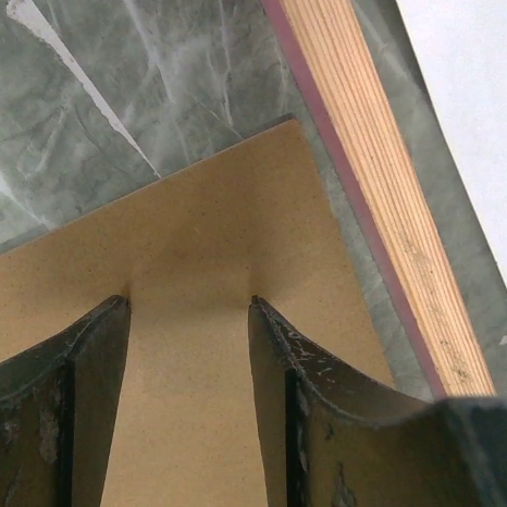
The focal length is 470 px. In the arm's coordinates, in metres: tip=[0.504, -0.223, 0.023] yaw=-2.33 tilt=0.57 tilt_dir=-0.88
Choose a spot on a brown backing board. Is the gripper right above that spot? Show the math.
Brown backing board: pixel (224, 234)
Where the gripper would land: (185, 296)
Offset right in the picture ≈ 0.012 m
Offset up in the picture ≈ 0.021 m
Picture right, in the arm's axes = (cos(yaw), sin(yaw)) = (cos(-2.33), sin(-2.33)) = (-0.688, -0.725)
Picture up, in the arm's axes = (-sin(yaw), cos(yaw)) = (0.725, -0.688)
Move = offset right * picture right + offset up * picture up = 0.012 * (-0.688, -0.725) + 0.021 * (0.725, -0.688) = (0.007, -0.023) m
Goal = tip + move = (0.504, -0.223) + (0.007, -0.023) = (0.511, -0.246) m
Distance to move = sqrt(0.007^2 + (-0.023)^2) = 0.024 m
Lined up (within 0.02 m)? 0.024 >= 0.02, so no
